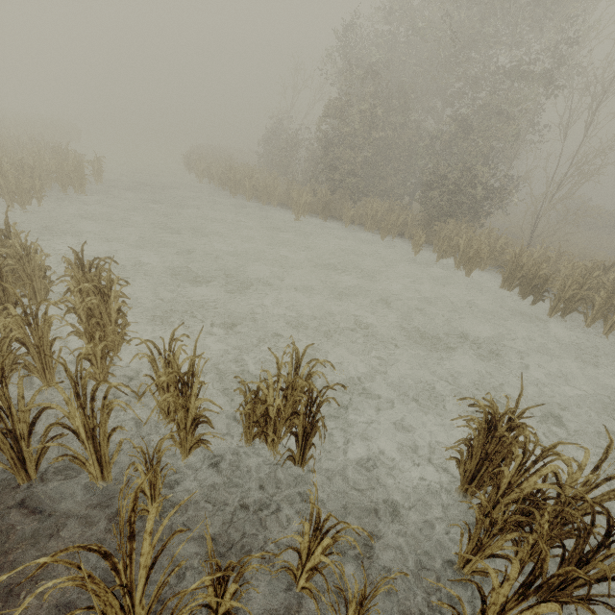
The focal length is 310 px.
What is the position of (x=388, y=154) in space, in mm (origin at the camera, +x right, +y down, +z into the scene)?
(5397, -10187, 20438)

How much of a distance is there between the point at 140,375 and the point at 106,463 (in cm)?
213

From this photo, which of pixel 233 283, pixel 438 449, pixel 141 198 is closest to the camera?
pixel 438 449

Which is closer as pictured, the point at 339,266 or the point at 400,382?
the point at 400,382

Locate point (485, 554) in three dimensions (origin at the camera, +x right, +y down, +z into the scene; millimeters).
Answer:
(1845, 2562, 3184)

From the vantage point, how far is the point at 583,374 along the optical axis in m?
8.02

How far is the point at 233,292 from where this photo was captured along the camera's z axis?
9156mm

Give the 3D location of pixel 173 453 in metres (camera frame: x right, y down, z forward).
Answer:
(-1.92, 2.09, 4.41)

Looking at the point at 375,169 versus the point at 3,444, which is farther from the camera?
the point at 375,169

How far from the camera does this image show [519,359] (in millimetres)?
8188

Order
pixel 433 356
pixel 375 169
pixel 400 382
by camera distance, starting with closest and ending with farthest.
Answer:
pixel 400 382
pixel 433 356
pixel 375 169

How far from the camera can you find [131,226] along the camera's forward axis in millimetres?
12852

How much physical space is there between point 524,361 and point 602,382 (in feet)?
5.98

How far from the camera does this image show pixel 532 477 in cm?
350

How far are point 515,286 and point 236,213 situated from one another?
14087 millimetres

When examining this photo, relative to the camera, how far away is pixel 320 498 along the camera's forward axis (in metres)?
4.18

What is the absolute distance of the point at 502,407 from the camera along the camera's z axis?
21.0 ft

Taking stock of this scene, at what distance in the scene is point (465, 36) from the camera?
16781 millimetres

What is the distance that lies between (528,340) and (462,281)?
443 cm

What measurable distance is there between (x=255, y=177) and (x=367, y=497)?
2139cm

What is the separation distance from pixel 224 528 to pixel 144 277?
756 centimetres

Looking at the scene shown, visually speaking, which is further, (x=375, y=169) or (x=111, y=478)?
(x=375, y=169)
